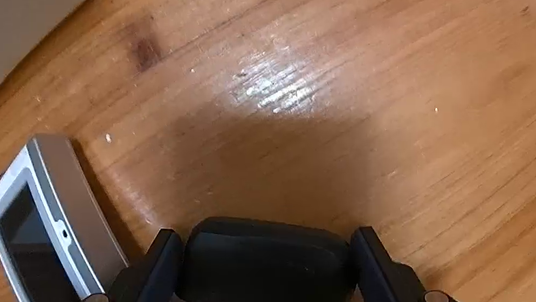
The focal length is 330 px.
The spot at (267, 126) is 0.000 meters above the tabletop.
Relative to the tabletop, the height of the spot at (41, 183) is 0.022 meters.
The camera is 0.111 meters above the tabletop.
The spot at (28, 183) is 0.021 meters above the tabletop.
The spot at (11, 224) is 0.019 meters above the tabletop.
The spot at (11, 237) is 0.019 meters above the tabletop.
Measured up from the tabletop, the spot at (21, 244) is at 0.020 meters.
